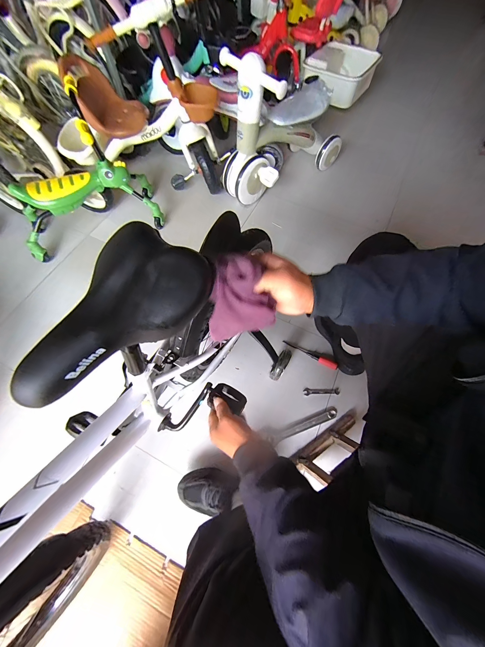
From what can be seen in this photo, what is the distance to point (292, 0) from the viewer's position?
1.361 metres

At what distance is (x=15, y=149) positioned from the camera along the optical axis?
103.9 centimetres

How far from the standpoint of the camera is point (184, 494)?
648 millimetres

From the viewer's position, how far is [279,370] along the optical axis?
29.96 inches

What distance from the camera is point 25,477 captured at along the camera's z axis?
68.5 cm

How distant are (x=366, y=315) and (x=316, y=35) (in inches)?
67.63

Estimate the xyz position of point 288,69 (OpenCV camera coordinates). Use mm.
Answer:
(241, -1339, 1286)

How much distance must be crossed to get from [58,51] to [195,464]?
1941mm

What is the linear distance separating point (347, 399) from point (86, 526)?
29.70 inches

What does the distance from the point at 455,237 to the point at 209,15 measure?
178.7 cm

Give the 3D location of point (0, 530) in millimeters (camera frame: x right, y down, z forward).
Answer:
(-268, 228, 270)

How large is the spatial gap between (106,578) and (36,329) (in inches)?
30.55

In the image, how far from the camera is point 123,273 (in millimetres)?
253

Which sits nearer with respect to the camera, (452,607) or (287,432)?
(452,607)

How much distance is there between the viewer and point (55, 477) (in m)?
0.314

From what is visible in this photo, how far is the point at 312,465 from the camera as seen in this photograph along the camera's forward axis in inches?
27.32

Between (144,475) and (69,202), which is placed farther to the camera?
(69,202)

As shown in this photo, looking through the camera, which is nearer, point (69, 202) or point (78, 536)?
point (78, 536)

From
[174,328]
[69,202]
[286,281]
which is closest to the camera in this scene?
[174,328]

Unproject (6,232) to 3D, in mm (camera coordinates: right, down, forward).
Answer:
(-1061, -410, 1096)

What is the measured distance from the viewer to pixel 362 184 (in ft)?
5.349

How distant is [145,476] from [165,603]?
28.8 centimetres

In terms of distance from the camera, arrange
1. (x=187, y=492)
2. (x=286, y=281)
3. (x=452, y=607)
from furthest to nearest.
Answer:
(x=187, y=492), (x=286, y=281), (x=452, y=607)
